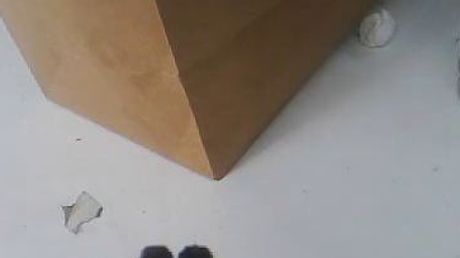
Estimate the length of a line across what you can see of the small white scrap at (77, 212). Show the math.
True size ≈ 2.1 cm
Endpoints: (63, 224), (95, 200)
Apparent size = √((95 - 63)² + (224 - 200)²) = 40 px
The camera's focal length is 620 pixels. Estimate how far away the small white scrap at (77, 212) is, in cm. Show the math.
Distance = focal length × true size / apparent size = 620 × 2.1 / 40 = 32.5 cm
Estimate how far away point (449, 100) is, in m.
0.319
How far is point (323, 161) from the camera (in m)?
0.309
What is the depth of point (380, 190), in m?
0.288
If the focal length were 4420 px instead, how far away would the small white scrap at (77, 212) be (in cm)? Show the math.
Distance = focal length × true size / apparent size = 4420 × 2.1 / 40 = 232.1 cm
